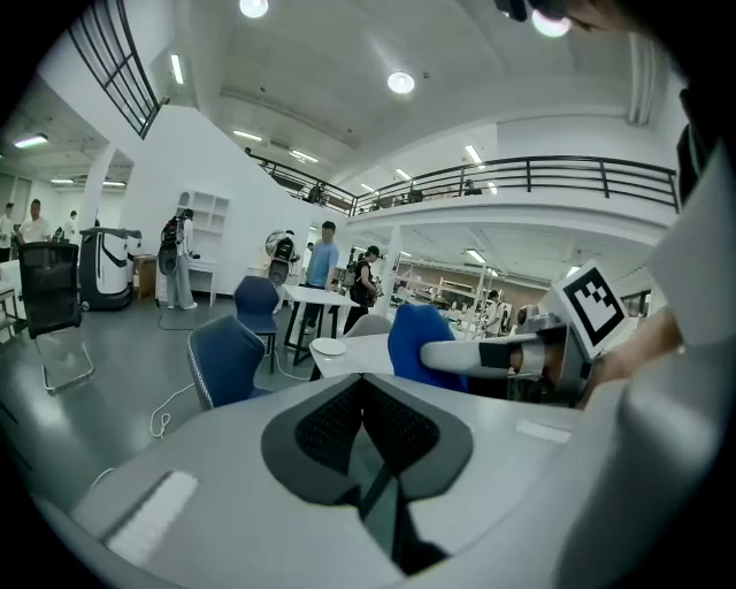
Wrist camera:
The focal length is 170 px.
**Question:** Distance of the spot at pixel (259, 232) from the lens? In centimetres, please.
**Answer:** 300.3cm

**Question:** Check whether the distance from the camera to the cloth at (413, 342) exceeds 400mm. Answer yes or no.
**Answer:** no

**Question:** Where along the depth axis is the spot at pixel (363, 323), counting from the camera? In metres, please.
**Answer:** 1.276m

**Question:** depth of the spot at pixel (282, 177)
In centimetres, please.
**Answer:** 424.3cm

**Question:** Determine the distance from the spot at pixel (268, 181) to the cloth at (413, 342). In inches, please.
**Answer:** 159.0in

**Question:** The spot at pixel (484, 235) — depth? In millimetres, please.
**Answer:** 3549mm

